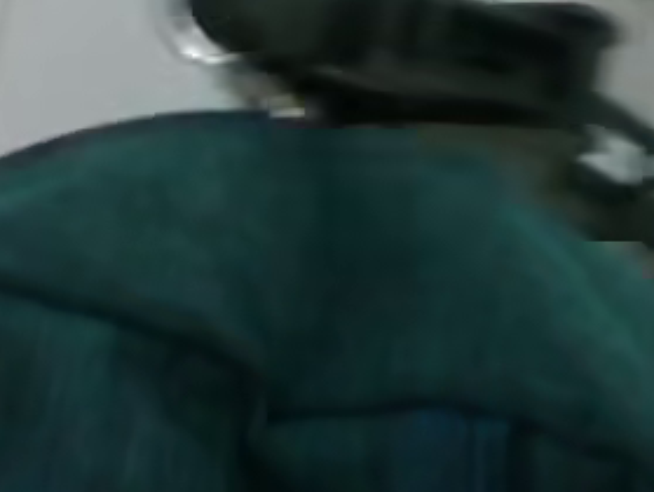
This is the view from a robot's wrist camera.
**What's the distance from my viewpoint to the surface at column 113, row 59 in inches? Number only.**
29.6

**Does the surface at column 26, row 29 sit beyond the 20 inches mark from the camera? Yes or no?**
yes

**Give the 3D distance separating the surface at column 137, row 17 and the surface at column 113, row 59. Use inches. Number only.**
1.1

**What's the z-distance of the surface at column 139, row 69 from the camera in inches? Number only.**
30.5

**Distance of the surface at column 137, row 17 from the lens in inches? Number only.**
29.9

